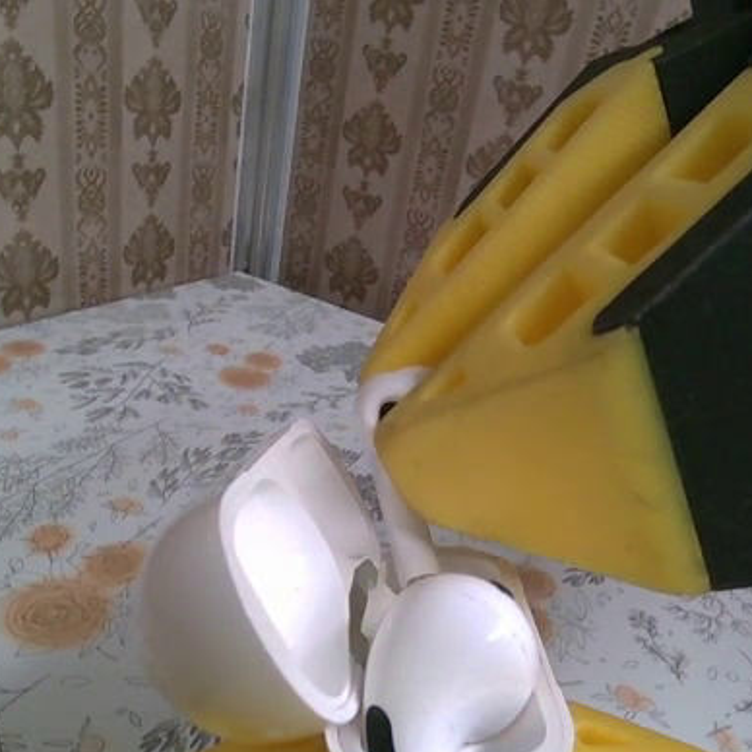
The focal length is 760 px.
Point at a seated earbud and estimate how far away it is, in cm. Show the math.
Position in the image: (454, 648)
Edges: (367, 671), (537, 671)
Apparent size = 537 − 367 = 170 px
True size ≈ 1.5 cm
Distance from the camera = focal length × true size ÷ apparent size = 760 × 1.5 ÷ 170 = 6.7 cm
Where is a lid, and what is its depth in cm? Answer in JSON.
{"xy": [249, 590], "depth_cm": 5.5}
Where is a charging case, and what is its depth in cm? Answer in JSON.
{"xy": [218, 628], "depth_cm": 5.4}
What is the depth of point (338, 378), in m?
0.618
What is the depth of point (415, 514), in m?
0.098
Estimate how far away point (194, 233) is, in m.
0.780
